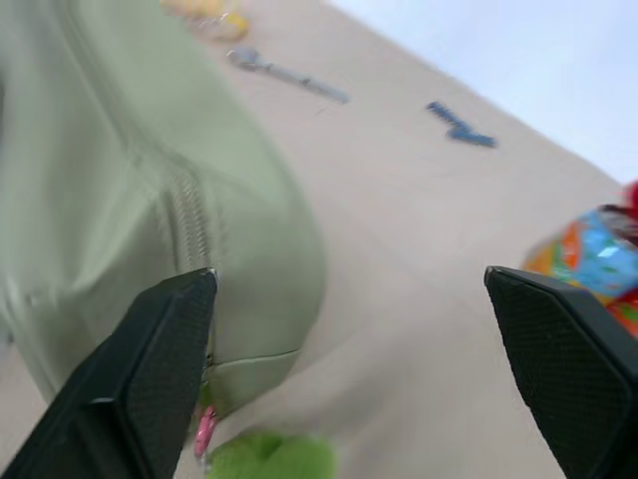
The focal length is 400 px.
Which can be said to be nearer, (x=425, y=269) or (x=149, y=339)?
(x=149, y=339)

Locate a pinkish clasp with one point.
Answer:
(204,432)

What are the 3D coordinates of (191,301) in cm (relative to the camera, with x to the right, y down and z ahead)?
(-2.6, 1.3, 8.3)

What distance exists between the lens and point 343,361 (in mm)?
246

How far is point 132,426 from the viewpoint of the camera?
6.0 cm

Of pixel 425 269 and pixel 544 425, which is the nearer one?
pixel 544 425

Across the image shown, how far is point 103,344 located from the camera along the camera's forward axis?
0.066m

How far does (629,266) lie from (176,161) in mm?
313

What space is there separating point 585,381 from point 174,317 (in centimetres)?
7.3

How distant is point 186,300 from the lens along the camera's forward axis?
3.16 inches

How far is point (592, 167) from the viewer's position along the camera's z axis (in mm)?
519

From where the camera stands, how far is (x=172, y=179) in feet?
0.340

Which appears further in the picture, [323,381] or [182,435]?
[323,381]

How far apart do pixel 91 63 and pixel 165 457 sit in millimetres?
117

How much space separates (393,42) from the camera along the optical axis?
60.6cm

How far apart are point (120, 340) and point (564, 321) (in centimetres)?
7.9

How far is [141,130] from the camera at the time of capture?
0.113 metres

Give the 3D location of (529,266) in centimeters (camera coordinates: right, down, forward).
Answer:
(18.6, 2.4, 33.5)
